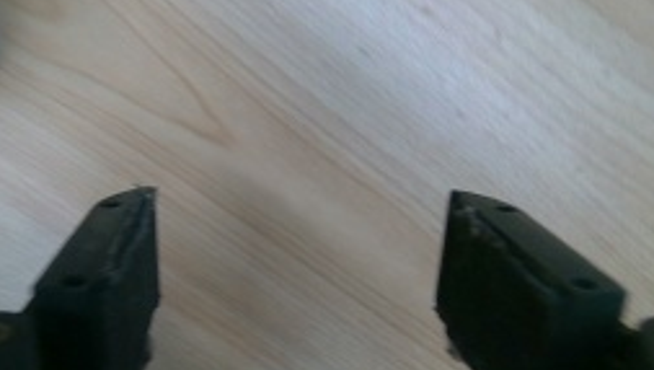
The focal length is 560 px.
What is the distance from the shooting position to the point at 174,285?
0.445 feet

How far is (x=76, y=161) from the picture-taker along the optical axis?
5.03 inches

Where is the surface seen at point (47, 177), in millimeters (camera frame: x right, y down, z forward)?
(-66, -2, 126)

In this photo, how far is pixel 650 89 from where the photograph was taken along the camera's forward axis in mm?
165

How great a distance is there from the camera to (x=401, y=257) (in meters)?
0.150

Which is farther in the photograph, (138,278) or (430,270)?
(430,270)

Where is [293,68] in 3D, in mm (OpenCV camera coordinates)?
(-9, -29, 140)

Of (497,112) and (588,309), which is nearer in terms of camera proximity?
(588,309)

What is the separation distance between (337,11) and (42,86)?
7.3cm

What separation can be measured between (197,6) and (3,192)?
0.210 ft

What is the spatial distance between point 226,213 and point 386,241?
0.042 meters

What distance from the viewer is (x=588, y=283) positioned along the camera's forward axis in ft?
0.249

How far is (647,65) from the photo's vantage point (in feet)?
0.540

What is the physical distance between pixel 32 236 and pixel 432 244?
10.1cm

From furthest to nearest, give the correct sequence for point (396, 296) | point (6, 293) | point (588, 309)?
point (396, 296), point (6, 293), point (588, 309)

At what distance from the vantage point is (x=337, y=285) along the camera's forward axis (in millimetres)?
146

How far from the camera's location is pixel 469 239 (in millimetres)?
95

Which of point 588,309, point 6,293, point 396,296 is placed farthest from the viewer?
point 396,296

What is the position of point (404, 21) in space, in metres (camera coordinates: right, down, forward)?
(0.019, -0.041, 0.147)

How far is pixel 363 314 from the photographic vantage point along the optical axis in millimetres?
149

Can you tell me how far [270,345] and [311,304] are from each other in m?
0.015

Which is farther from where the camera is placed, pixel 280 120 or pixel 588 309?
pixel 280 120

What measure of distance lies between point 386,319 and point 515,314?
7.2 cm
